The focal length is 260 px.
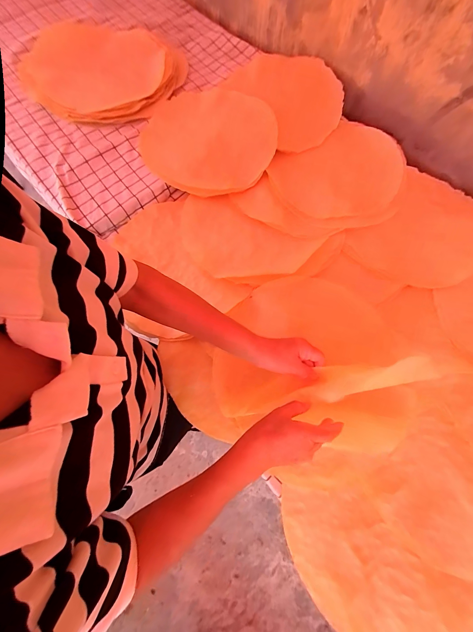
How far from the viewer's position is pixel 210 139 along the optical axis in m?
0.724

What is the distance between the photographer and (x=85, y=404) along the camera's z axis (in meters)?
0.197

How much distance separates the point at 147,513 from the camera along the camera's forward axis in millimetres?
329

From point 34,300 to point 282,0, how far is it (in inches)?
44.53

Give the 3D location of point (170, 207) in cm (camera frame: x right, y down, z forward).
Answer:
(-16.9, -27.4, 65.8)

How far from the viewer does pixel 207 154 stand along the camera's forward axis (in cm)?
71.5

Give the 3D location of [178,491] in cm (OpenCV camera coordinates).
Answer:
(-7.7, 23.1, 34.2)

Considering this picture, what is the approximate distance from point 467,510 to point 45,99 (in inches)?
53.43

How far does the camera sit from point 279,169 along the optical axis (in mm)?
676

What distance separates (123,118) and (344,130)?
24.49 inches

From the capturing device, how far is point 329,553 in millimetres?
441

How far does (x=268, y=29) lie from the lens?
87.1 cm

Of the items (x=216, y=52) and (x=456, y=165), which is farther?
(x=216, y=52)

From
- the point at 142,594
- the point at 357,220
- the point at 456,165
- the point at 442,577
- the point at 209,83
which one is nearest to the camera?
the point at 442,577

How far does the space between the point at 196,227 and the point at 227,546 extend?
1.221 m

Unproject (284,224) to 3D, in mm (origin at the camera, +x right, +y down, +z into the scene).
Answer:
(117, -219, 624)

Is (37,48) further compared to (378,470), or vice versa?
(37,48)

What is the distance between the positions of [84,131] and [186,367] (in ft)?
2.315

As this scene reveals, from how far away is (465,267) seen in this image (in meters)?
0.595

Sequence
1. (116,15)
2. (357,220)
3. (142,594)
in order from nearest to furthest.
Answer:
(357,220), (116,15), (142,594)

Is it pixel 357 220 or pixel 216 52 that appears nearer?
pixel 357 220

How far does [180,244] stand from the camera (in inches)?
24.44

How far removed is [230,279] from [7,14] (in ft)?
4.002
